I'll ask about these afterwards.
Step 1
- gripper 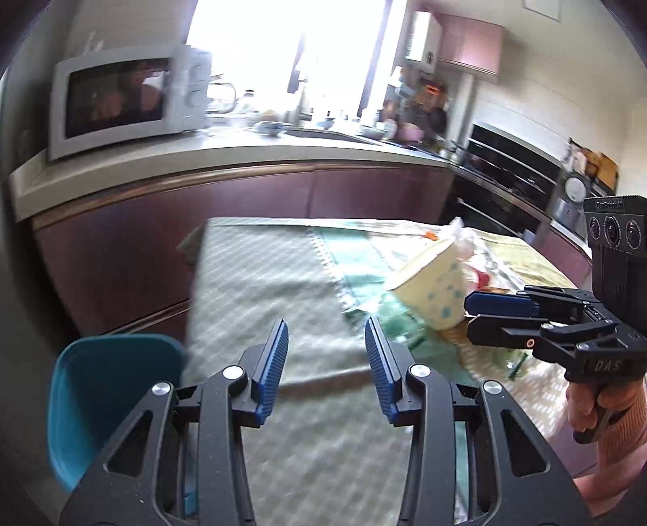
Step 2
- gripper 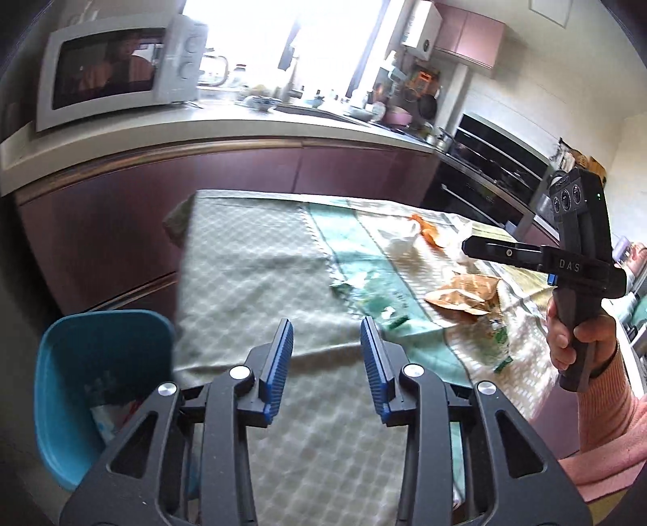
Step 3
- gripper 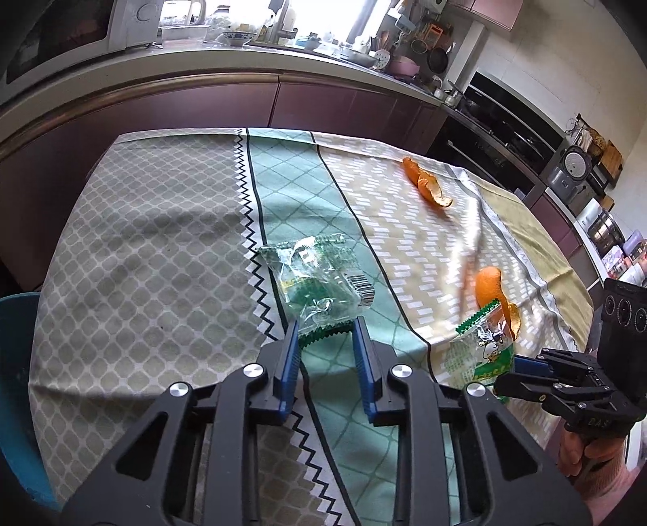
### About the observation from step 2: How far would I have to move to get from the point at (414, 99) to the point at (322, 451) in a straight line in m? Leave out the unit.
2.439

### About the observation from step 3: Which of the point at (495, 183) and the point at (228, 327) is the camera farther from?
point at (495, 183)

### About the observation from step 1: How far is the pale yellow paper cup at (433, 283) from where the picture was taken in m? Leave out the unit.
0.231

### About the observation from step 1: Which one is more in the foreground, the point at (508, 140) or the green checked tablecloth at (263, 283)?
green checked tablecloth at (263, 283)

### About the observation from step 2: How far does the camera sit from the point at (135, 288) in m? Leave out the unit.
0.466

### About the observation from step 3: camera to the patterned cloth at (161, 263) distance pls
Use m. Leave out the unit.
0.128

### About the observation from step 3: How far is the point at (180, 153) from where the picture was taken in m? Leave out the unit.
0.198

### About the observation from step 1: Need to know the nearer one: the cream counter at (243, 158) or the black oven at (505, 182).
cream counter

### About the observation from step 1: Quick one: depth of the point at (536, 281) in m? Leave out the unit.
0.443

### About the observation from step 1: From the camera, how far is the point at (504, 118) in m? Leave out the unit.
1.496

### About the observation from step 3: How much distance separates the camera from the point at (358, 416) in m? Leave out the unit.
0.112

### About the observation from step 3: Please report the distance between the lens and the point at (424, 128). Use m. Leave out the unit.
1.434

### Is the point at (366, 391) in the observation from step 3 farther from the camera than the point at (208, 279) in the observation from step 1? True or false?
False

